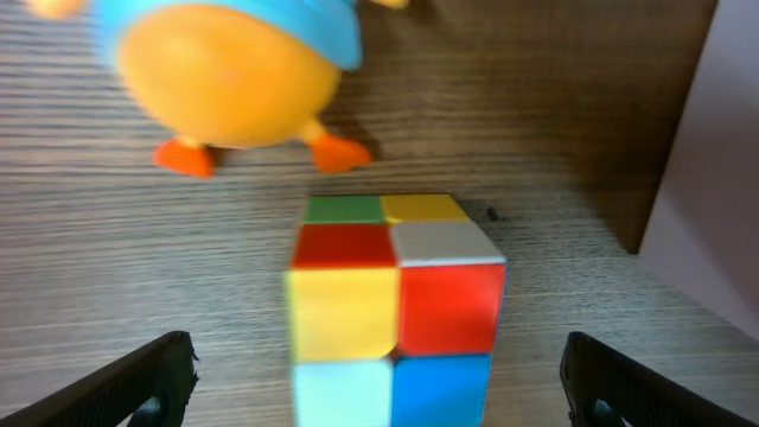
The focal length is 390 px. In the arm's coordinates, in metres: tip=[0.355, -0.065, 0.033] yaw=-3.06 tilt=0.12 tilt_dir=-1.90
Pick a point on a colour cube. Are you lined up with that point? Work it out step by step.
Colour cube: pixel (396, 280)
Where the gripper would land: (376, 350)
Error right in the image ≈ 0.004 m
Error up in the image ≈ 0.021 m
Image right, in the arm's axes = (cos(yaw), sin(yaw)) = (cos(-3.06), sin(-3.06)) = (-0.997, -0.082)
Image up, in the arm's axes = (-sin(yaw), cos(yaw)) = (0.082, -0.997)
Move = error right × image right + error up × image up = 0.004 × (-0.997, -0.082) + 0.021 × (0.082, -0.997) = (-0.002, -0.021) m
New position = tip + move = (0.355, -0.065) + (-0.002, -0.021) = (0.353, -0.086) m
Length of the move = √((-0.002)² + (-0.021)²) = 0.021 m
Lined up (within 0.02 m)? 0.021 ≥ 0.02, so no
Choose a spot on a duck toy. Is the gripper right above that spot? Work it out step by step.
Duck toy: pixel (228, 65)
Where the gripper would land: (376, 350)
Error right in the image ≈ -0.029 m
Error up in the image ≈ 0.066 m
Image right, in the arm's axes = (cos(yaw), sin(yaw)) = (cos(-3.06), sin(-3.06)) = (-0.997, -0.082)
Image up, in the arm's axes = (-sin(yaw), cos(yaw)) = (0.082, -0.997)
Move = error right × image right + error up × image up = -0.029 × (-0.997, -0.082) + 0.066 × (0.082, -0.997) = (0.034, -0.063) m
New position = tip + move = (0.355, -0.065) + (0.034, -0.063) = (0.389, -0.128) m
Length of the move = √(0.034² + (-0.063)²) = 0.072 m
Lined up (within 0.02 m)? 0.072 ≥ 0.02, so no
